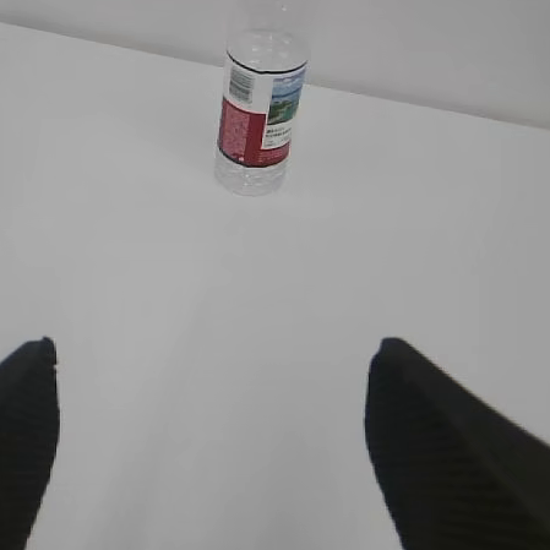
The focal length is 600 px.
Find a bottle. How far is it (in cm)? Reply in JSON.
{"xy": [266, 59], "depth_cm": 42.9}
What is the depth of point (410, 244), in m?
0.49
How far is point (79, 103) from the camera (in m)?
0.59
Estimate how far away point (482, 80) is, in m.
0.62
